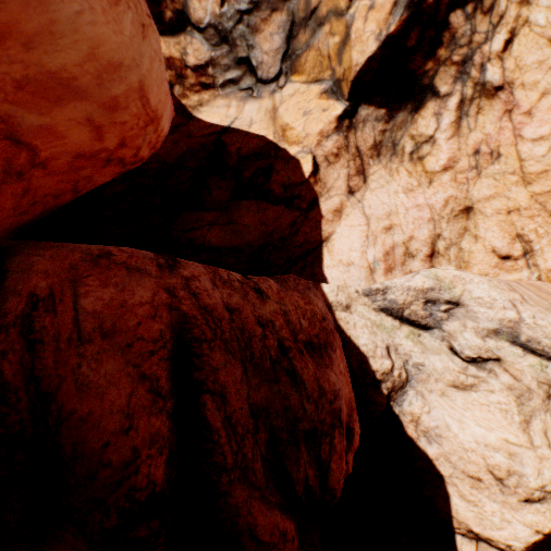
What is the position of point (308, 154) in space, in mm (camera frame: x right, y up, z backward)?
(1111, 4044, -11297)

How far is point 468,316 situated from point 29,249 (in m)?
9.80

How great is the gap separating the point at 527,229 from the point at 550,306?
410 centimetres

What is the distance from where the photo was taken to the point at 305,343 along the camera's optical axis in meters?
6.60

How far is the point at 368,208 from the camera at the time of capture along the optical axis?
11.7m

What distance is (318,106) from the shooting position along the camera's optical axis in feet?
39.1

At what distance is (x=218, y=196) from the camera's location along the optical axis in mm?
11628

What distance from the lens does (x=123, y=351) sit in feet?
15.6

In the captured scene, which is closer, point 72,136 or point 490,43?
point 72,136

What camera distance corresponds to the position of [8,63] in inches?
136

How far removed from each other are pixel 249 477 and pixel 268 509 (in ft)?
1.55

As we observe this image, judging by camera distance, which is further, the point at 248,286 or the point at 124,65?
the point at 248,286

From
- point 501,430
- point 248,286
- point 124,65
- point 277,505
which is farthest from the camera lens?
point 501,430

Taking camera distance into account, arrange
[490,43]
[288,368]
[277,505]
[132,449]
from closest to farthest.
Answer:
1. [132,449]
2. [277,505]
3. [288,368]
4. [490,43]

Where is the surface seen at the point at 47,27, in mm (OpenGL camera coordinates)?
(-2340, 2551, -3539)

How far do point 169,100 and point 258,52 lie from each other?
355 inches

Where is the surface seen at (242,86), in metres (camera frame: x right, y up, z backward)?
(-1.37, 7.85, -14.06)

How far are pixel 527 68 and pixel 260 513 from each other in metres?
15.4

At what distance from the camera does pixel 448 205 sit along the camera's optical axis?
12.0 meters

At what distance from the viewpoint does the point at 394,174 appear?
12726 mm

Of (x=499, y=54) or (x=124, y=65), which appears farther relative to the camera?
(x=499, y=54)

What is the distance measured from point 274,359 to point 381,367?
13.4 feet

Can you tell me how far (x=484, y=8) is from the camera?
10731mm
